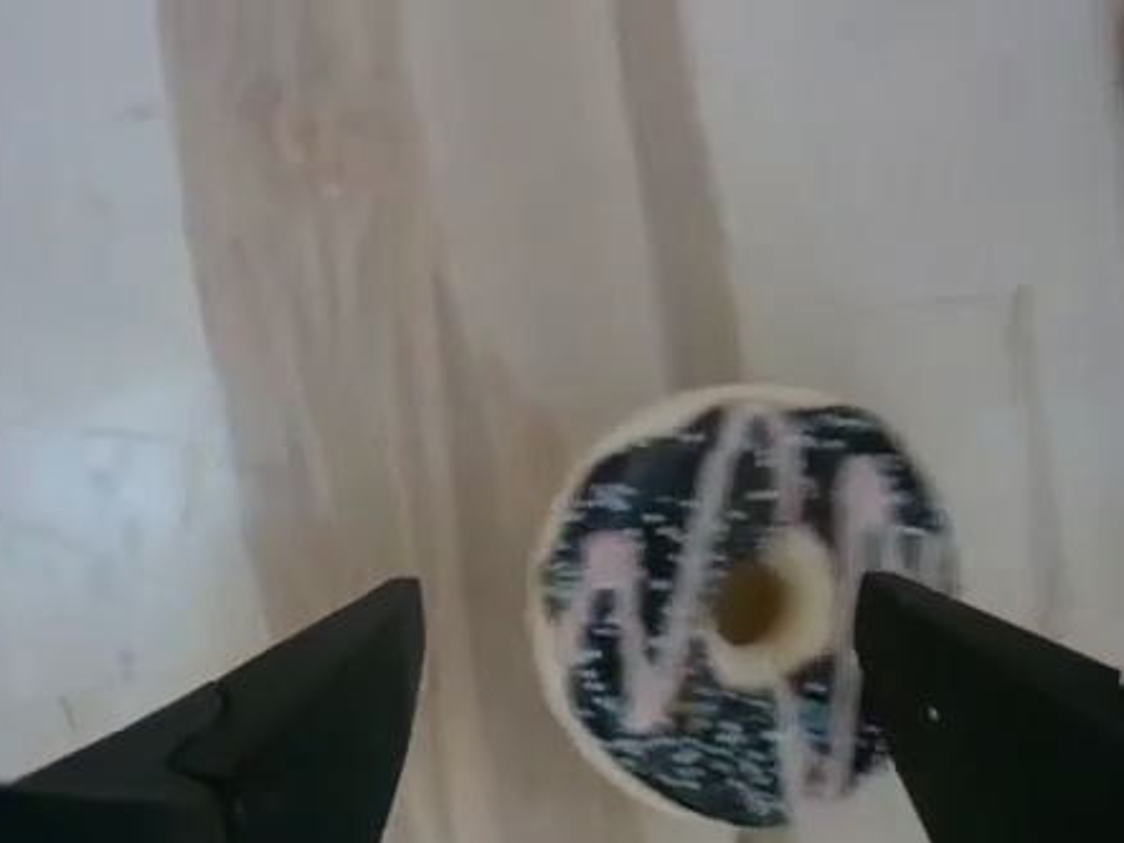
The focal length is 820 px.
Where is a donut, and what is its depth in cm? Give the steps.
Position in the image: (749, 699)
Opposite edges: (648, 800), (815, 394)
Apparent size = √((815 - 648)² + (800 - 394)²) = 439 px
Real size ≈ 8.0 cm
Distance = focal length · real size / apparent size = 820 · 8.0 / 439 = 14.9 cm
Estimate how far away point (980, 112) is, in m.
0.194
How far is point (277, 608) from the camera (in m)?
0.162
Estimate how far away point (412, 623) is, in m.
0.098
